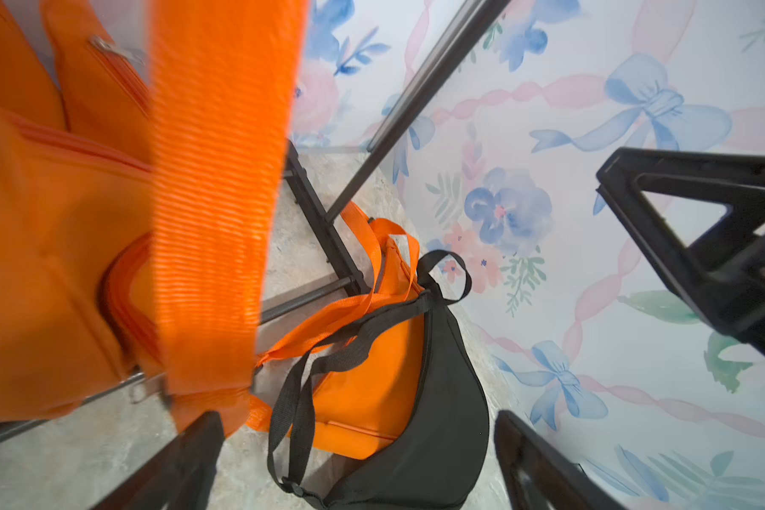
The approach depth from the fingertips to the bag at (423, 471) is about 12.8 cm.
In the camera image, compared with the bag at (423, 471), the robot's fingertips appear higher.
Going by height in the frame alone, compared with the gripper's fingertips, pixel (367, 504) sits lower.
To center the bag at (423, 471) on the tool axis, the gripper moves 7.4 cm to the right and 26.5 cm down.
